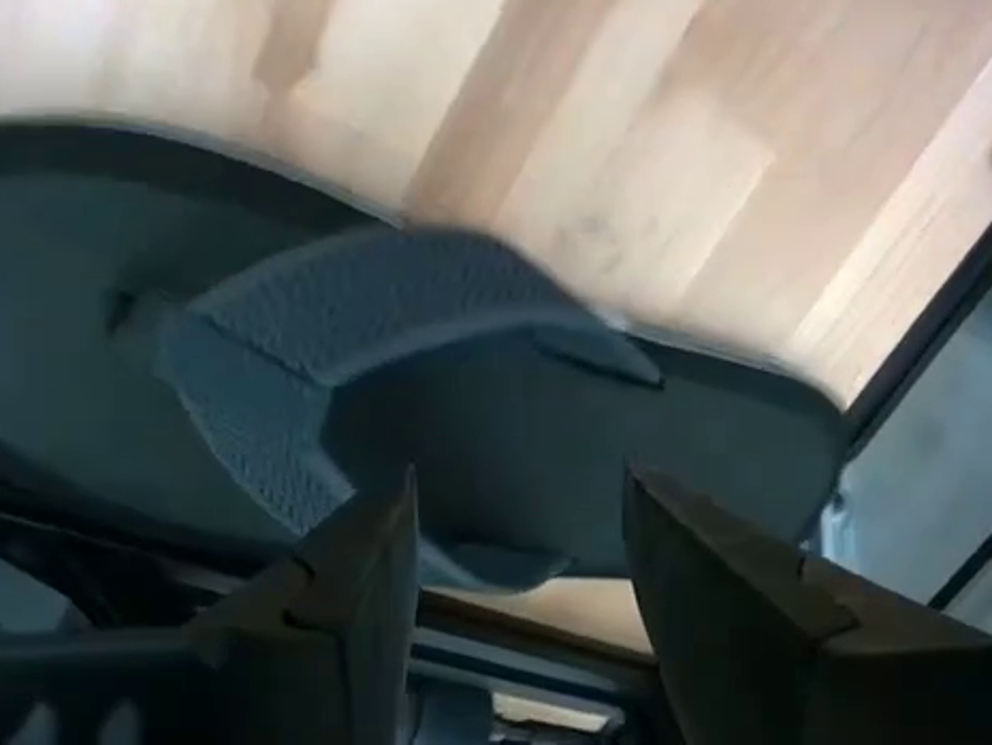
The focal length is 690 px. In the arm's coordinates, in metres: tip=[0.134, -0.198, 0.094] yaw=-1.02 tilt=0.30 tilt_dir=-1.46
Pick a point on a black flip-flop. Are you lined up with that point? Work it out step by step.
Black flip-flop: pixel (178, 336)
Going straight down, the gripper lands at: (404, 284)
Error right in the picture ≈ -0.055 m
Error up in the picture ≈ 0.008 m (as if seen from straight overhead; perspective puts the point's pixel below the landing spot)
Picture right, in the arm's axes = (cos(yaw), sin(yaw)) = (cos(-1.02), sin(-1.02)) = (0.523, -0.852)
Picture up, in the arm's axes = (-sin(yaw), cos(yaw)) = (0.852, 0.523)
Move = error right × picture right + error up × picture up = -0.055 × (0.523, -0.852) + 0.008 × (0.852, 0.523) = (-0.022, 0.051) m
Target = tip + move = (0.134, -0.198) + (-0.022, 0.051) = (0.112, -0.147) m
Length of the move = √((-0.022)² + 0.051²) = 0.056 m
Lined up (within 0.02 m)? 0.056 ≥ 0.02, so no
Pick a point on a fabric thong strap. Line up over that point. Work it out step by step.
Fabric thong strap: pixel (314, 316)
Going straight down, the gripper lands at: (404, 284)
Error right in the picture ≈ -0.027 m
Error up in the picture ≈ 0.011 m (as if seen from straight overhead; perspective puts the point's pixel below the landing spot)
Picture right, in the arm's axes = (cos(yaw), sin(yaw)) = (cos(-1.02), sin(-1.02)) = (0.523, -0.852)
Picture up, in the arm's axes = (-sin(yaw), cos(yaw)) = (0.852, 0.523)
Move = error right × picture right + error up × picture up = -0.027 × (0.523, -0.852) + 0.011 × (0.852, 0.523) = (-0.005, 0.029) m
Target = tip + move = (0.134, -0.198) + (-0.005, 0.029) = (0.129, -0.169) m
Length of the move = √((-0.005)² + 0.029²) = 0.029 m
Already lined up (within 0.02 m)? 0.029 ≥ 0.02, so no
